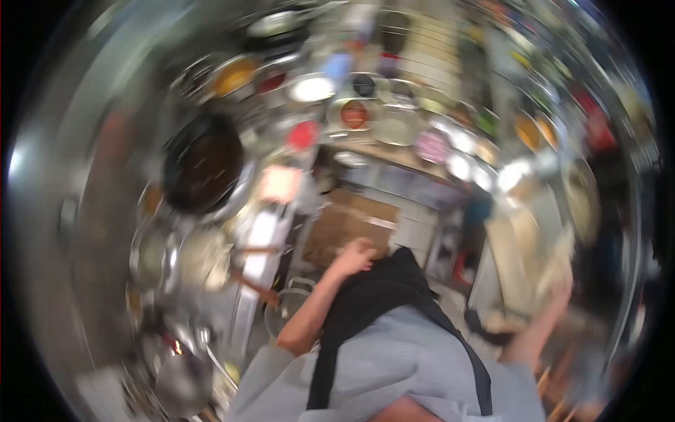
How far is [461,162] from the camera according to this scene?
726 mm

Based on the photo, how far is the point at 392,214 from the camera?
150.2 centimetres

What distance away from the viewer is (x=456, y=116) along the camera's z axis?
752 millimetres

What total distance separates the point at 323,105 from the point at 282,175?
14.00 inches

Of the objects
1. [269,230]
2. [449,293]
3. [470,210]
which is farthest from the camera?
[449,293]

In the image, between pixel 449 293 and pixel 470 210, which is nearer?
pixel 470 210

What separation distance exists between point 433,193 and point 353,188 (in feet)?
1.833

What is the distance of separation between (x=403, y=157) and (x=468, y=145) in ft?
0.937

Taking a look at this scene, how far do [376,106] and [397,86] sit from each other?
0.479 feet

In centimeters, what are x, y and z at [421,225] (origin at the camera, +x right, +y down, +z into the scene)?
(55.4, 9.4, 135.7)

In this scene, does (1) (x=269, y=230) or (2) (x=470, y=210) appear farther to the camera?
(2) (x=470, y=210)

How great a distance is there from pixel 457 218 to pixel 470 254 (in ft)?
0.904

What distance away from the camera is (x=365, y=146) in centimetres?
81.5

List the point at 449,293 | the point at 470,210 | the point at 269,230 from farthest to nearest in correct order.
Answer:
the point at 449,293 > the point at 470,210 > the point at 269,230

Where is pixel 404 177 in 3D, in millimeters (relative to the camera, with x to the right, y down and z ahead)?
(417, -209, 1279)

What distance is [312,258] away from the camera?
4.806 feet

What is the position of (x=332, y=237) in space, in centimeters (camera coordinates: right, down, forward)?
(-3.2, 18.2, 145.3)

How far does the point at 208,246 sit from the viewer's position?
29.39 inches

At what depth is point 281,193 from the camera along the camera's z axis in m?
0.789

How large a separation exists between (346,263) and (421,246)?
3.315 ft

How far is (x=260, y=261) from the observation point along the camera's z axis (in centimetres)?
74.0

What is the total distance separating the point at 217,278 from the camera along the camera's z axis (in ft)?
2.317
